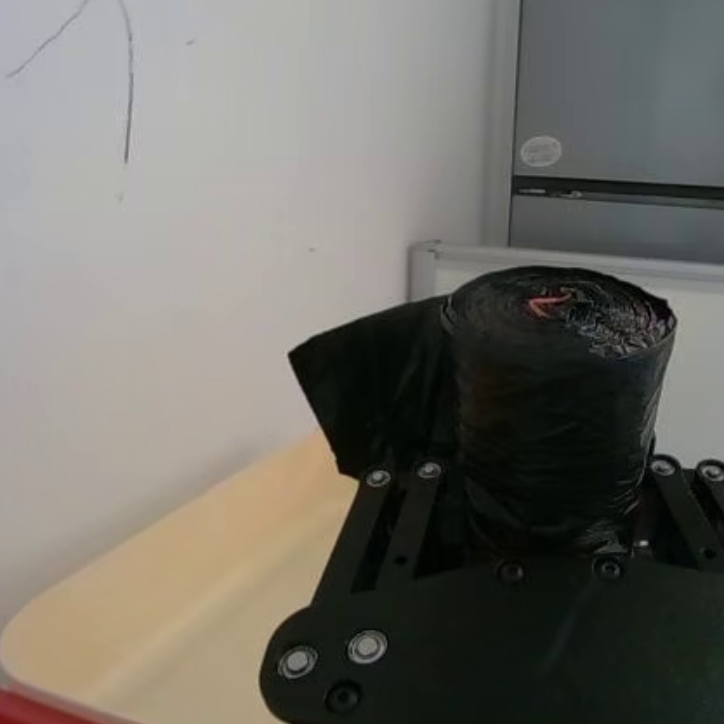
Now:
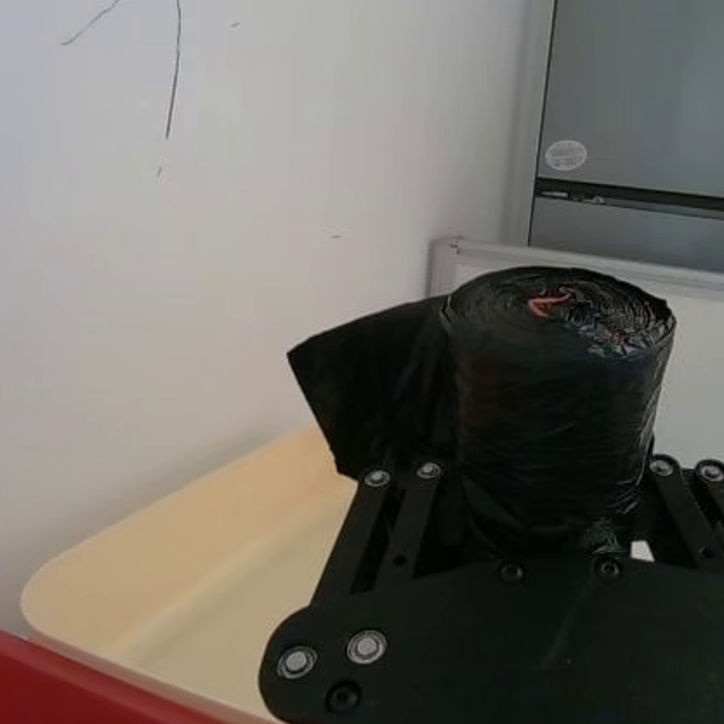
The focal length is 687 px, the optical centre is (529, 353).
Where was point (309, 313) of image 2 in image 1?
[287, 329]
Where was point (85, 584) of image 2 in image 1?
[68, 623]
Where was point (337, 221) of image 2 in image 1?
[310, 234]
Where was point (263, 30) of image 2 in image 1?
[219, 46]
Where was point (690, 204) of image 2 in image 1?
[668, 194]
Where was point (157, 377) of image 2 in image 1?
[132, 406]
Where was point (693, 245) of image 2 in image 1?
[674, 235]
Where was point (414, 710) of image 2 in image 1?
on the gripper
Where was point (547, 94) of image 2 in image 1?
[519, 91]
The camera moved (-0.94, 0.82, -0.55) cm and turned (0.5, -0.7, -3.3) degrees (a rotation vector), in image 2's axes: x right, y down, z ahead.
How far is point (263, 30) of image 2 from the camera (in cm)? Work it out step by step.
In image 1: (219, 46)
Lens distortion: small
With the camera's turn undone = (219, 46) rotated by (-0.5, 0.7, 3.3) degrees = (248, 38)
Disparity in x = 248 - 263 = -15 px
Pixels from centre = 248 - 529 = -281 px
Depth = (focal length * move right - pixels from centre * move ahead) / disparity = (687 * (-0.94) - (-281) * (-0.55)) / (-15) = (-645.78 - 154.55) / (-15) = -800.33 / (-15) = 53.4 cm
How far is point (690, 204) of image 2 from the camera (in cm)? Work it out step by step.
In image 1: (668, 194)
Lens distortion: small
With the camera's turn undone = (668, 194) rotated by (-0.5, 0.7, 3.3) degrees = (685, 208)
Disparity in x = 685 - 690 = -5 px, too small to triangulate
Depth by eye ~ 116.1 cm
